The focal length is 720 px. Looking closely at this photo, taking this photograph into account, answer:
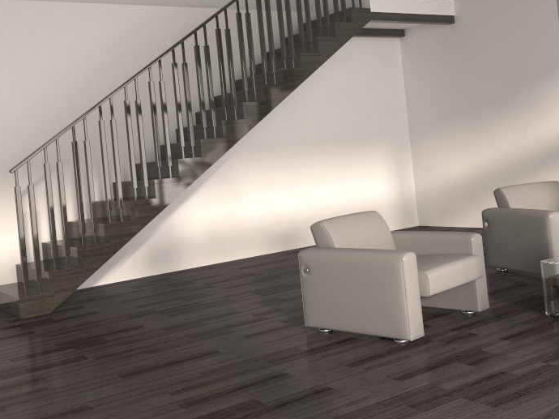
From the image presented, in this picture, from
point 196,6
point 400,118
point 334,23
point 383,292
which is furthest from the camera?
point 400,118

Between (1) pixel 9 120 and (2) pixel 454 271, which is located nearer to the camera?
(2) pixel 454 271

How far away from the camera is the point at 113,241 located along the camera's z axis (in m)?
6.59

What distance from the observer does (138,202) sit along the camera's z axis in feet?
22.0

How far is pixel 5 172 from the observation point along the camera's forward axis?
6939 millimetres

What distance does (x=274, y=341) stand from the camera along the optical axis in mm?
4664

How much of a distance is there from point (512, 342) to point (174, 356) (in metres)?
1.99

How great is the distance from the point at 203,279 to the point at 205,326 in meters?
2.12

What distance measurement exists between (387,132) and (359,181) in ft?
2.90

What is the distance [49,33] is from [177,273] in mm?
2896

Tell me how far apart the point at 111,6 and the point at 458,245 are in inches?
185

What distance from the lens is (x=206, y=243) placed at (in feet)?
27.3

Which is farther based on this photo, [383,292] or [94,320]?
[94,320]

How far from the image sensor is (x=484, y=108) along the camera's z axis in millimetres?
9211

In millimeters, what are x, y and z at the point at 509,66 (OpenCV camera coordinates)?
(2810, -1755, 8829)

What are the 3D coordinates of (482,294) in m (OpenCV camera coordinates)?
(1.33, 0.55, 4.88)

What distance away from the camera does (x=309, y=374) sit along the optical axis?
3.92 m

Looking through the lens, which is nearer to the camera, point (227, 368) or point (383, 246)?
point (227, 368)

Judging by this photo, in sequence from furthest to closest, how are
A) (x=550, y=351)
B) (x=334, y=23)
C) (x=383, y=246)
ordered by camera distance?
(x=334, y=23), (x=383, y=246), (x=550, y=351)

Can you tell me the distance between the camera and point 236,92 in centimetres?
796

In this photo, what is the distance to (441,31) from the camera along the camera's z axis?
9.57m

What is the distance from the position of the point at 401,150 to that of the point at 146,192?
15.0ft

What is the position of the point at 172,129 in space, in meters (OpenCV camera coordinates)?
(-1.21, -0.91, 8.04)
